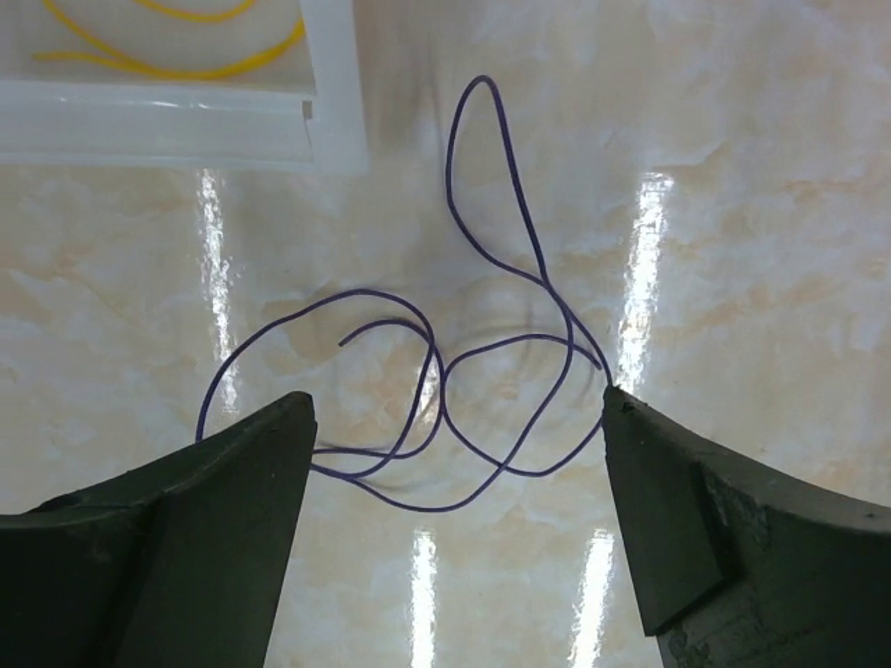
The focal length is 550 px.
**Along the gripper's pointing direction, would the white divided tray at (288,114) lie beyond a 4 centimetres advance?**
Yes.

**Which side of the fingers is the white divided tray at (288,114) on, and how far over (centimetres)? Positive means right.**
-4.4

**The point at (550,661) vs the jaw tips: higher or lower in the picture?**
Lower.

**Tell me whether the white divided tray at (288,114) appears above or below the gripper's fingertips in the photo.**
Above.

